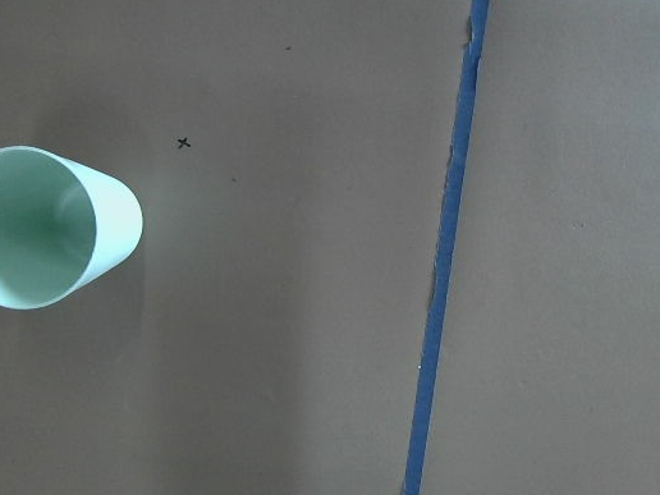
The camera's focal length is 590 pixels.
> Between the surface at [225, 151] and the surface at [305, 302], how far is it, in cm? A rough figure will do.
Approx. 10 centimeters
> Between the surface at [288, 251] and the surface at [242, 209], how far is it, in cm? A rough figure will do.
Approx. 4 centimeters
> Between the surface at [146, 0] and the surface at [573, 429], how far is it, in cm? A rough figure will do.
Approx. 36 centimeters
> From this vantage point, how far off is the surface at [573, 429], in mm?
Approx. 358 millimeters
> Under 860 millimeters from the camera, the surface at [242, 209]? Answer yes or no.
Yes
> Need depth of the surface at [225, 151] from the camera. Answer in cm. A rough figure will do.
Approx. 36 centimeters
